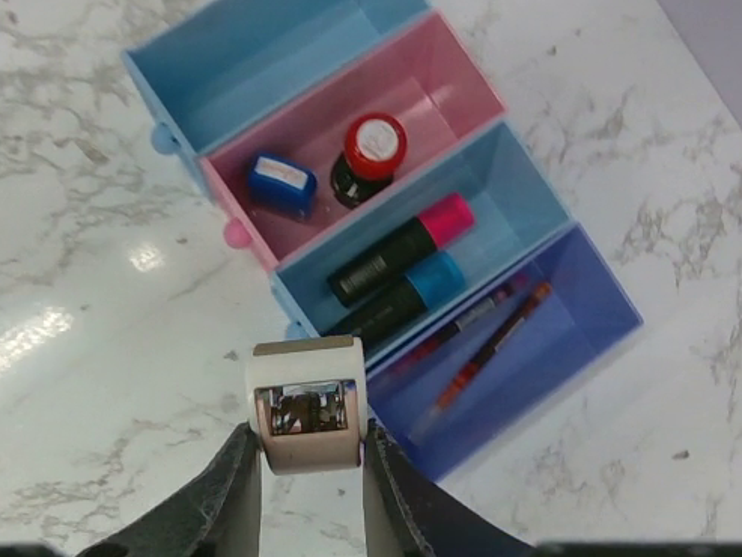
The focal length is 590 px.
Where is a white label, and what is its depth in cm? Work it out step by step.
Location: (268, 167)
Edges: (256, 163), (305, 181)
Size in the image = √((305 - 256)² + (181 - 163)²) = 52 px
Real size ≈ 3.1 cm
Depth = focal length × real size / size in the image = 590 × 3.1 / 52 = 35.2 cm
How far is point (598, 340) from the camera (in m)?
0.365
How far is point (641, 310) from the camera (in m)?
0.420
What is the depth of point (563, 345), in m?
0.406
